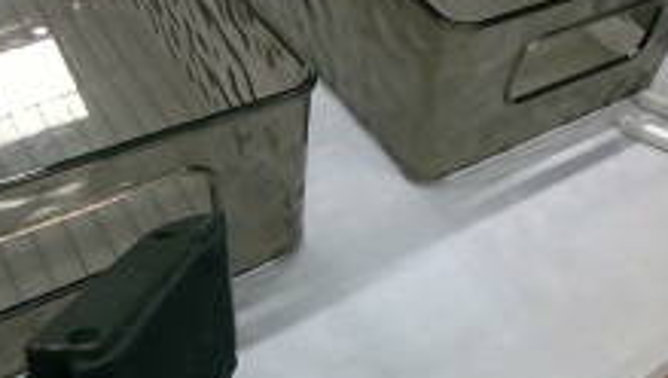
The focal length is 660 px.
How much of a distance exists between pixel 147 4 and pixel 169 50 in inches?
0.89

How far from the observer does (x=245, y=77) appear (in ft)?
0.77

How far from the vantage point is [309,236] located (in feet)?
0.81

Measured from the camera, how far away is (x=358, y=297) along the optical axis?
229mm

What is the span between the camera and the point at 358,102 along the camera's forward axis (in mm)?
280

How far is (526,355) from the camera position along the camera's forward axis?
0.706ft

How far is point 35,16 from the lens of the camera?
32.0 cm

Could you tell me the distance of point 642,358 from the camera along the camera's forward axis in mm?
215

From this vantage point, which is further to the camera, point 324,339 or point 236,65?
point 236,65

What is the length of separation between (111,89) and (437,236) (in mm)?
149

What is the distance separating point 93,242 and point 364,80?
117mm

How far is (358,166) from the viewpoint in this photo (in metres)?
0.27

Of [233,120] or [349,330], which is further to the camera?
[349,330]

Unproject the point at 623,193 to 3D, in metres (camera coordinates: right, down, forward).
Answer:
(0.123, 0.002, 0.268)

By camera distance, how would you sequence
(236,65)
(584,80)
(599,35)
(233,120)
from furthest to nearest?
(599,35) > (584,80) > (236,65) > (233,120)

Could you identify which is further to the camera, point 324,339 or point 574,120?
point 574,120

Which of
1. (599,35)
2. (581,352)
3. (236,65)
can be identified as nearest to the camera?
(581,352)

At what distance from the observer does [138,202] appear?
249mm

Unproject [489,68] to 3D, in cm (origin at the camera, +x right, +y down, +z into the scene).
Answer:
(5.5, -4.2, 23.0)

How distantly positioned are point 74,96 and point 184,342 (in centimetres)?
22.8

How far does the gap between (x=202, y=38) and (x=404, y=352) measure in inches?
5.42

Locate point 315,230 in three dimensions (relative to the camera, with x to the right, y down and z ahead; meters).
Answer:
(-0.006, 0.015, 0.248)

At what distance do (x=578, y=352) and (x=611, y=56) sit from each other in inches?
7.17
